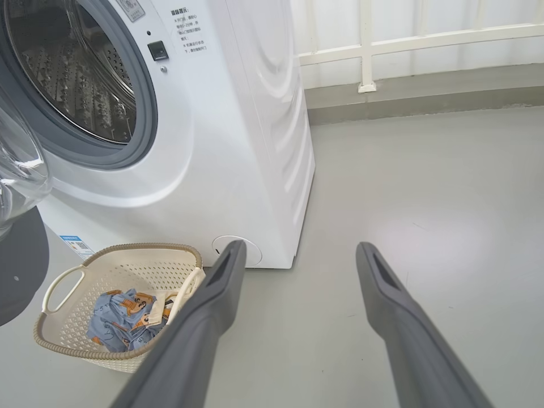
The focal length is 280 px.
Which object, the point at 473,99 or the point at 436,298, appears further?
the point at 473,99

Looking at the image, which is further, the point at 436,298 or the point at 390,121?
the point at 390,121

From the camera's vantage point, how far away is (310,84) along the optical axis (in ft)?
4.05

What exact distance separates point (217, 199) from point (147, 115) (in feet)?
0.56

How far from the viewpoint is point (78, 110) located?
0.57m

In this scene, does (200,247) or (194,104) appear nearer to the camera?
(194,104)

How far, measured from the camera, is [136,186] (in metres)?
0.55

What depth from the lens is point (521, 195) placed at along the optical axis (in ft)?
2.01

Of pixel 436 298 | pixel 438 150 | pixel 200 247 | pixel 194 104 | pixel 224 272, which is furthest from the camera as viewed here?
pixel 438 150

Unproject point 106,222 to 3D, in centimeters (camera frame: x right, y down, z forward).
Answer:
(-35.2, 4.1, 62.3)

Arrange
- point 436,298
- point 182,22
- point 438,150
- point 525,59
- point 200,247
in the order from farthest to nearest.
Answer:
point 525,59 > point 438,150 > point 200,247 > point 436,298 > point 182,22

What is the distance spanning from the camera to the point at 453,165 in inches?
29.75

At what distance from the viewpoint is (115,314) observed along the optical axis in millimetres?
529

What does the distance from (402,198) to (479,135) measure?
39.5 centimetres

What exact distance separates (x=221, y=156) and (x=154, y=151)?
12.9 cm

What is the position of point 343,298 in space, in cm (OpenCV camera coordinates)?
(13.7, 18.2, 53.2)

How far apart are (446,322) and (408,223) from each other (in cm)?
24.3

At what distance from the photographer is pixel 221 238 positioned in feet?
1.87

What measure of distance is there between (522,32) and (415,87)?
375 millimetres

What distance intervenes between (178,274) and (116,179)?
0.744 feet

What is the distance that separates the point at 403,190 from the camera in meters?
0.72

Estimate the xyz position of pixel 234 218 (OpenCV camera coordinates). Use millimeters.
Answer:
(-68, 27, 523)

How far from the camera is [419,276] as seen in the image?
0.53 metres
